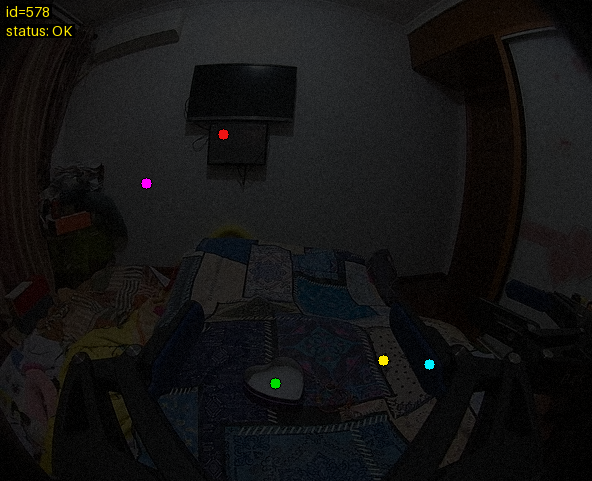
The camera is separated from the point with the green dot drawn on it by 30 cm.
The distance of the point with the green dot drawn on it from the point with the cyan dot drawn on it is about 30 cm.
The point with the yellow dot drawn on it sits 39 cm from the camera.
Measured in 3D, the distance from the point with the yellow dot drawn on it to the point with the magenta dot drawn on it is 172 cm.
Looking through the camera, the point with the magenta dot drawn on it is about 135 cm away.
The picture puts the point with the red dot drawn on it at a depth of 131 cm.
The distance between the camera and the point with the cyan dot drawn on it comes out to 7 cm.
